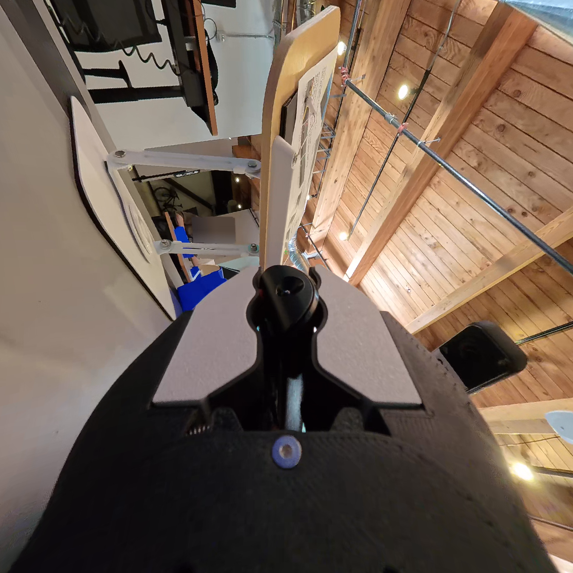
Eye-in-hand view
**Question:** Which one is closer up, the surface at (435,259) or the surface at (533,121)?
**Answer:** The surface at (533,121)

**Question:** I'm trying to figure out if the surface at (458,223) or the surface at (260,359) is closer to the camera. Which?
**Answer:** The surface at (260,359)

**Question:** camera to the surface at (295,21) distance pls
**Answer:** About 2.96 metres

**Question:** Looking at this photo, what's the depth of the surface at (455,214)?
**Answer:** About 2.57 metres

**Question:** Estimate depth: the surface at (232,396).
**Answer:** About 0.07 metres

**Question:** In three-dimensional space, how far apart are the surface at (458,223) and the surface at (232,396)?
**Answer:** About 3.21 metres

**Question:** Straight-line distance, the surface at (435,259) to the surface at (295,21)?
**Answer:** About 3.40 metres

